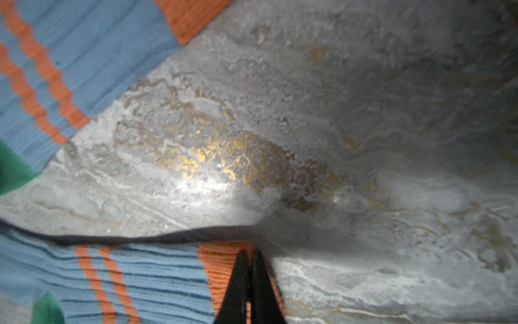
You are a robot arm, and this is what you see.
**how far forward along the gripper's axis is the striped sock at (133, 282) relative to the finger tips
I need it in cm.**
around 1.1 cm

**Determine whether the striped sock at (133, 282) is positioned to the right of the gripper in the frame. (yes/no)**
no

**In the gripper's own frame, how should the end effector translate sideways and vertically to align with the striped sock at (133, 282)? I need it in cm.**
8.1 cm to the left, then 3.6 cm down

